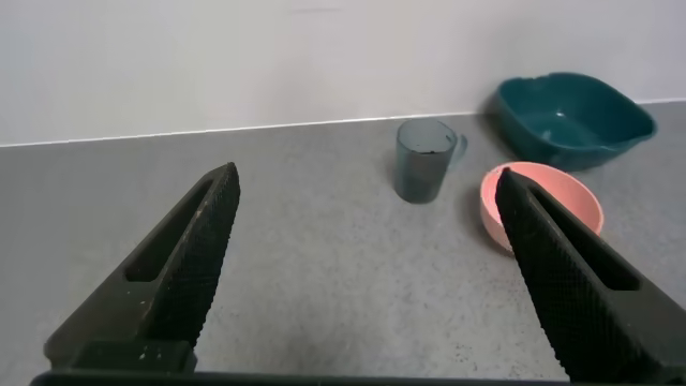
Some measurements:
Prompt: Find the real distance, not the image one, between point (306, 76) and the upright cup at (423, 161). Use a full sentence.
Response: The segment joining point (306, 76) and the upright cup at (423, 161) has a length of 28.8 cm.

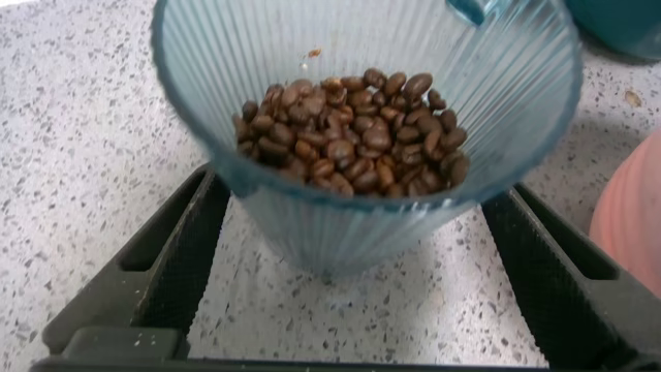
Prompt: Find the real distance, not the image one, between point (127, 318) and point (430, 275). Use a full sentence.
Response: The segment joining point (127, 318) and point (430, 275) has a length of 12.5 cm.

